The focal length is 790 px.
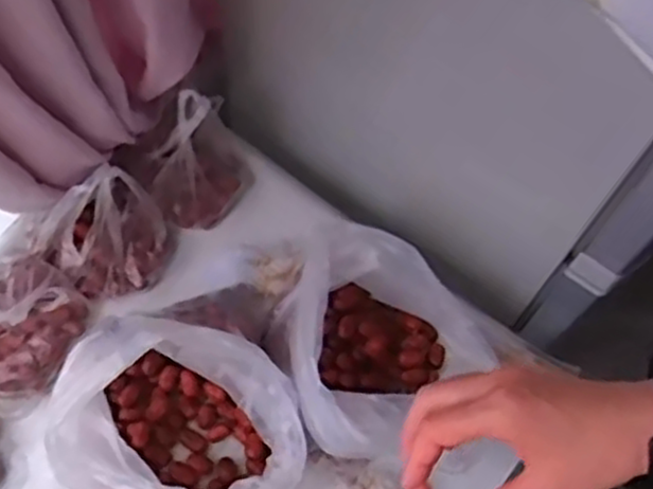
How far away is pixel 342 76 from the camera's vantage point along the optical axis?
37.25 inches

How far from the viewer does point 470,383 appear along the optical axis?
43.3 cm

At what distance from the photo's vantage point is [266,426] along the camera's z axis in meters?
0.791

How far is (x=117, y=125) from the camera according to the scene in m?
0.829

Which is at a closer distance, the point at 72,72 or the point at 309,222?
the point at 72,72

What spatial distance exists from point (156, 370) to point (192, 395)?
4.8cm

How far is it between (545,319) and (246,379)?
39.6 cm

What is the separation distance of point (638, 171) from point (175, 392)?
50.2cm

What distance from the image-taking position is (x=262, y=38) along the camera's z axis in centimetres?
94.2

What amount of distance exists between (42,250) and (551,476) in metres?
0.661

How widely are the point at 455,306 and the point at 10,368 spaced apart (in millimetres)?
471

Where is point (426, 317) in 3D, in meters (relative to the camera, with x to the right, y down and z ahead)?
(0.108, 0.079, 0.860)

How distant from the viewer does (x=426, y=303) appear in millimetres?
825

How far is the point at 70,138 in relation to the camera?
777 mm

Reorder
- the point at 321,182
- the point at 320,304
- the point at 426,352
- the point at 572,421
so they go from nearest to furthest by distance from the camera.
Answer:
the point at 572,421, the point at 320,304, the point at 426,352, the point at 321,182

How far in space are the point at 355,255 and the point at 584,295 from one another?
255 millimetres

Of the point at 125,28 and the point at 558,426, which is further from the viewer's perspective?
the point at 125,28

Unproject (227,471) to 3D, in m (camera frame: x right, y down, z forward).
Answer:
(-0.103, 0.236, 0.808)

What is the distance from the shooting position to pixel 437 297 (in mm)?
813

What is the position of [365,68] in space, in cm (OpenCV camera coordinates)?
(4.4, -20.4, 92.8)

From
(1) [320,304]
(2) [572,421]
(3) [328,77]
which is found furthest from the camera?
(3) [328,77]

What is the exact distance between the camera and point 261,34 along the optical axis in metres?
0.937
